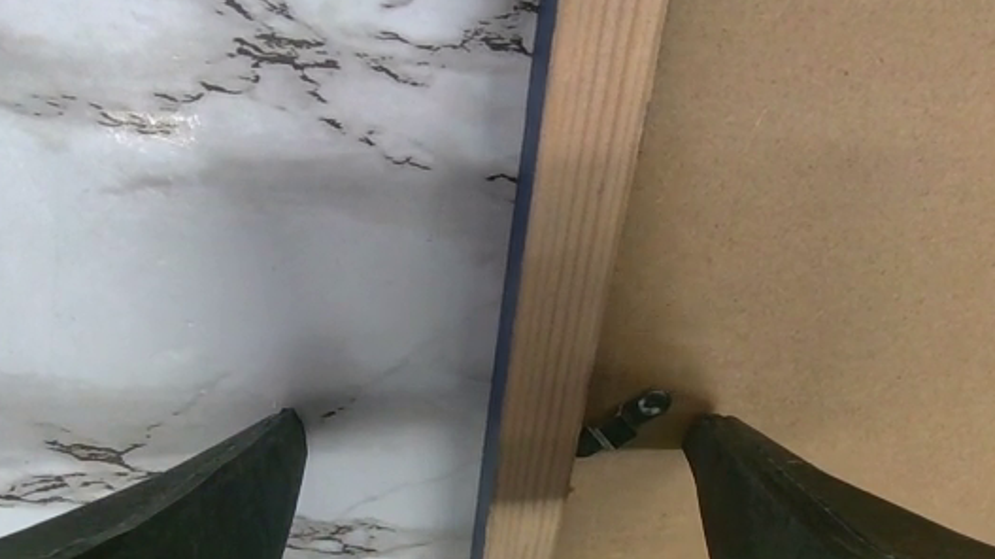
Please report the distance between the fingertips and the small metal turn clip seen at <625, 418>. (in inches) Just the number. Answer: 1.0
